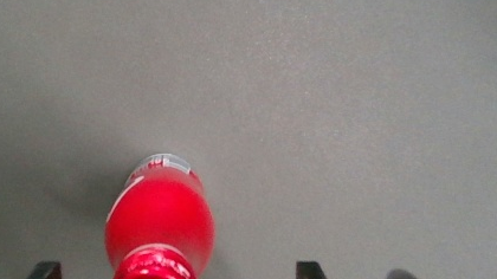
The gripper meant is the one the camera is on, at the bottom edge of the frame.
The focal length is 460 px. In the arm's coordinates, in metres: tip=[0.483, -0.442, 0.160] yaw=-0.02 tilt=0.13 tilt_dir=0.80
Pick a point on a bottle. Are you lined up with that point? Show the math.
Bottle: pixel (159, 241)
Going straight down, the gripper lands at: (173, 274)
Offset right in the image ≈ -0.004 m
Offset up in the image ≈ 0.011 m
Image right, in the arm's axes = (cos(yaw), sin(yaw)) = (cos(-0.02), sin(-0.02)) = (1.000, -0.020)
Image up, in the arm's axes = (-sin(yaw), cos(yaw)) = (0.020, 1.000)
Move = offset right × image right + offset up × image up = -0.004 × (1.000, -0.020) + 0.011 × (0.020, 1.000) = (-0.004, 0.011) m
Target = tip + move = (0.483, -0.442) + (-0.004, 0.011) = (0.479, -0.431) m
Length of the move = √((-0.004)² + 0.011²) = 0.012 m
Lined up (within 0.02 m)? 0.012 < 0.02, so yes
